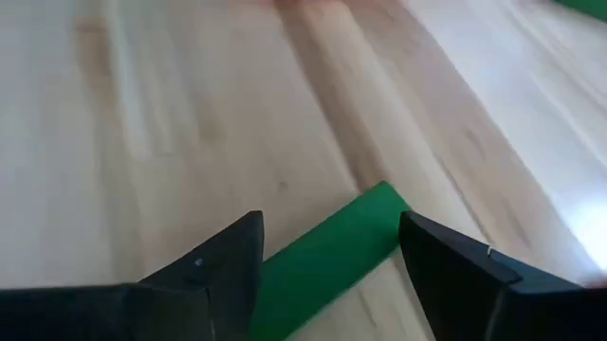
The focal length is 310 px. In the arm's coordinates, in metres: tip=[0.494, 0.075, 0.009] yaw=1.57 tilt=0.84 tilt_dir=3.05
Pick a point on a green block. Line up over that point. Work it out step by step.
Green block: pixel (310, 273)
Spot straight below the gripper: (336, 229)
Gap right in the picture ~ -0.010 m
Gap up in the picture ~ -0.016 m
Picture right, in the arm's axes = (cos(yaw), sin(yaw)) = (cos(1.57), sin(1.57)) = (0.001, 1.000)
Picture up, in the arm's axes = (-sin(yaw), cos(yaw)) = (-1.000, 0.001)
Move = gap right * picture right + gap up * picture up = -0.010 * (0.001, 1.000) + (-0.016) * (-1.000, 0.001) = (0.016, -0.010) m
Goal = tip + move = (0.494, 0.075) + (0.016, -0.010) = (0.510, 0.065) m
Distance to move = sqrt(0.016**2 + (-0.010)**2) = 0.019 m
Lined up to begin with (within 0.02 m)? 0.019 < 0.02, so yes
